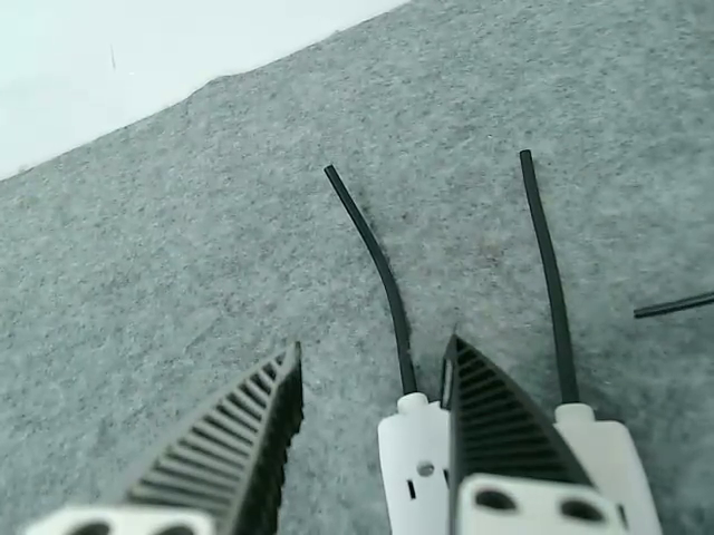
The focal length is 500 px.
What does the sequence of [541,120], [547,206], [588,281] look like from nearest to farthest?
[588,281], [547,206], [541,120]

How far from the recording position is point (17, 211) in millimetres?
402

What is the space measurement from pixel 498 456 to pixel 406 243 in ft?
0.550

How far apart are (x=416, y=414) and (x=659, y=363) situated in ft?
0.283

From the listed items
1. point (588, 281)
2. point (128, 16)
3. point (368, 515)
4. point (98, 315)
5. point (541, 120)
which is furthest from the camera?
point (128, 16)

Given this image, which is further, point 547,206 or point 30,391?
point 30,391

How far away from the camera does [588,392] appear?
0.177 metres

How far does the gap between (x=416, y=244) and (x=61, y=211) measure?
0.283m

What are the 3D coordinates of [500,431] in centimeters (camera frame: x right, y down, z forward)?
(2.6, 3.0, 9.1)

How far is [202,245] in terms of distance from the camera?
295mm

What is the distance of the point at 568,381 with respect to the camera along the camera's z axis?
0.176 metres

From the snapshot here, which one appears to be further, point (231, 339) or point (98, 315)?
point (98, 315)

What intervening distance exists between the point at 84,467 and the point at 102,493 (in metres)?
0.021

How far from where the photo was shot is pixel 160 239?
31.4cm

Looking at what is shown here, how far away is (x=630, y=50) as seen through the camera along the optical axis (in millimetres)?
278

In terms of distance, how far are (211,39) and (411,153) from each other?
213mm

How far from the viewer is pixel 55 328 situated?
11.71 inches

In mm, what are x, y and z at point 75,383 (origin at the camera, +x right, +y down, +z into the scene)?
(-146, 60, 264)

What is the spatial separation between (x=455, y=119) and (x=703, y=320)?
0.547ft

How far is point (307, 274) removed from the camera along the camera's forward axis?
256mm

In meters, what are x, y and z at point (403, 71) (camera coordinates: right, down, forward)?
(0.033, -0.133, 0.340)

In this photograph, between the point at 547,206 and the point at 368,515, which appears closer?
the point at 368,515

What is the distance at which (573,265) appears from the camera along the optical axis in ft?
0.686
